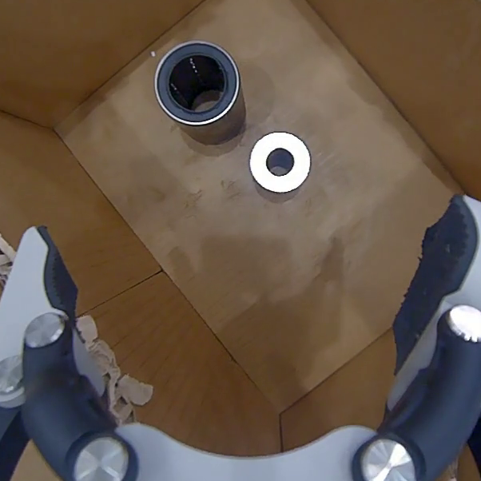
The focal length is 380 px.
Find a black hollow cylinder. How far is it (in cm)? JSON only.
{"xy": [198, 89], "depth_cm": 27.8}
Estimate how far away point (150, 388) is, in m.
0.162
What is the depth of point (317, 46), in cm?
28.8
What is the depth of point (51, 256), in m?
0.097
